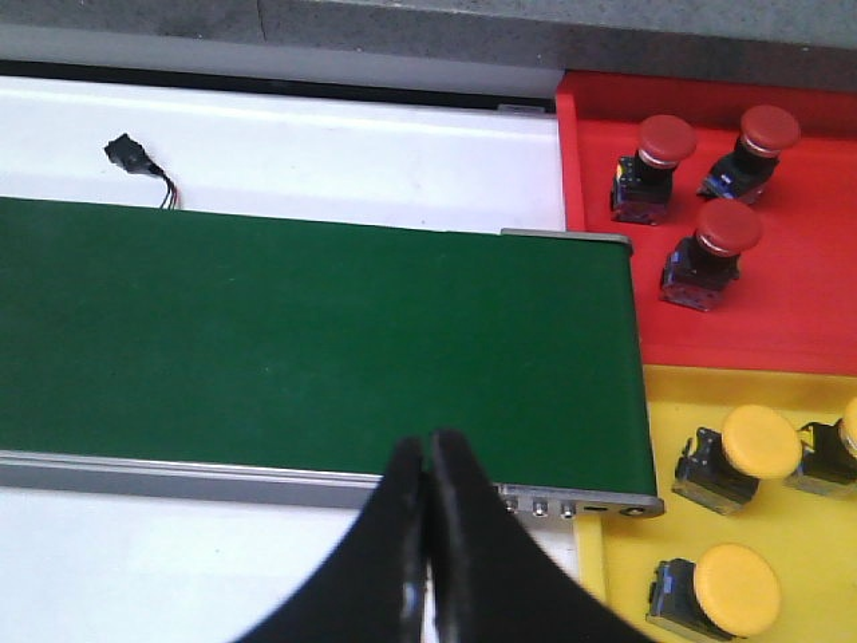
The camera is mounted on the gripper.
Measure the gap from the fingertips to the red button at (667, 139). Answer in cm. 36.5 centimeters
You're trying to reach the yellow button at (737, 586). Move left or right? Right
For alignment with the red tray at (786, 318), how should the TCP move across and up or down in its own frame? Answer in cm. 24.2 centimeters to the right; 9.2 centimeters down
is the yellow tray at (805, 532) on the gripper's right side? Yes
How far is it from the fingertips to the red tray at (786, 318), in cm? 40.5 centimeters
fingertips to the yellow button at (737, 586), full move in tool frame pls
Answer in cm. 13.2 centimeters to the right; 14.1 centimeters down; 12.4 centimeters forward
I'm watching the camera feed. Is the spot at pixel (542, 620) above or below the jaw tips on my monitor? Below
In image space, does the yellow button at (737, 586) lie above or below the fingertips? Below
